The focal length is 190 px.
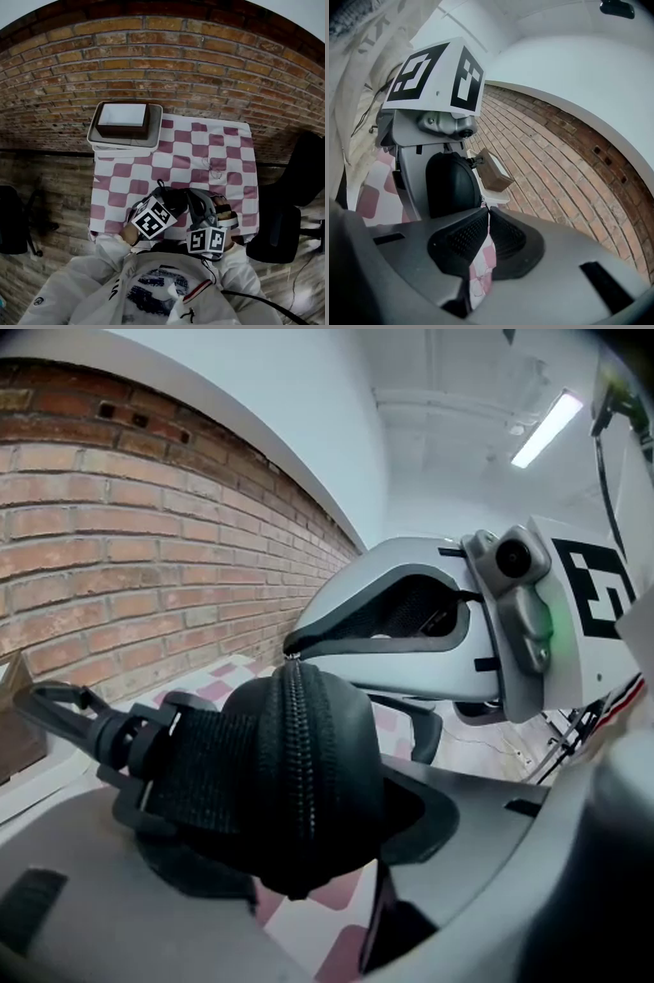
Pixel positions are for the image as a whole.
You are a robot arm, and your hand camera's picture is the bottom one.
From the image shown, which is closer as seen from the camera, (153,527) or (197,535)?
(153,527)

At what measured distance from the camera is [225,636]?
1.890 feet

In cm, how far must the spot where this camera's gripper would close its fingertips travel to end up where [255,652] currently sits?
72.0

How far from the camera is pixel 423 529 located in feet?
8.49

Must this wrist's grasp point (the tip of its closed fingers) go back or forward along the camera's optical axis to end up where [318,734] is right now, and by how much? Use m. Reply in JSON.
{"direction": "back", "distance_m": 0.022}

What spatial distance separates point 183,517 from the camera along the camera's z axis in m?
0.32

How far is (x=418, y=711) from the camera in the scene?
1.917ft

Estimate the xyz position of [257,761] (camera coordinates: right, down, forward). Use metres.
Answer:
(-0.030, 0.048, 0.076)

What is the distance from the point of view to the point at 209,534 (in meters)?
0.41

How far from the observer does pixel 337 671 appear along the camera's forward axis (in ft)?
0.28

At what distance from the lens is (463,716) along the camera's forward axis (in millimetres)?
115

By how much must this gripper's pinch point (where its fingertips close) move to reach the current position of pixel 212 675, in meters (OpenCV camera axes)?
(-0.307, -0.001, 0.370)

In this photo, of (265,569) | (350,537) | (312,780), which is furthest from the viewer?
(350,537)

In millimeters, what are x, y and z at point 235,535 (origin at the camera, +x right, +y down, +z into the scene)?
(-264, -371, 489)

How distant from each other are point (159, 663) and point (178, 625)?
0.350 ft

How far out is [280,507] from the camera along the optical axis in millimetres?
634

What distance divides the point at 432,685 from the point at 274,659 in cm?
91.2

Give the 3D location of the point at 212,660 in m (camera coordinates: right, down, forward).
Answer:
(-0.360, 0.013, 0.546)

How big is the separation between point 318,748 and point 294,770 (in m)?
0.01

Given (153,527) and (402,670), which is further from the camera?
(153,527)

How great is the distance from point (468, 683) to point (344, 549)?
1711 mm

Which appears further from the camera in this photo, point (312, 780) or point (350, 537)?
point (350, 537)

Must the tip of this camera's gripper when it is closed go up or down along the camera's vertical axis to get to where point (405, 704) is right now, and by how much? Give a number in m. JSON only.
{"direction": "down", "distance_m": 0.093}

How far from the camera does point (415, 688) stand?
8.2 cm

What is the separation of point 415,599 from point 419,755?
0.81 meters

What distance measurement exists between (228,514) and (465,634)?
63.0cm

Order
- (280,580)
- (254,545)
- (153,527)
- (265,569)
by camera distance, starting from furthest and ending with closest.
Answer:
(280,580) → (265,569) → (254,545) → (153,527)
